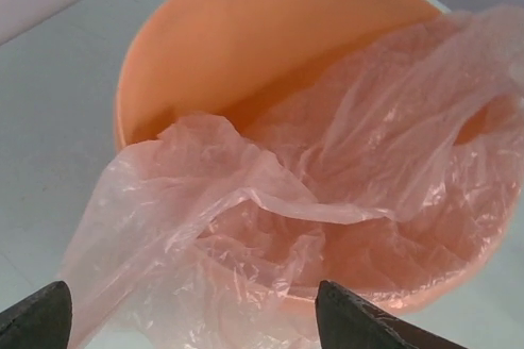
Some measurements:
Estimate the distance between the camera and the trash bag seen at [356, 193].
Its depth is about 255 mm.

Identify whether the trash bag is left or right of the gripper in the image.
The trash bag? right.

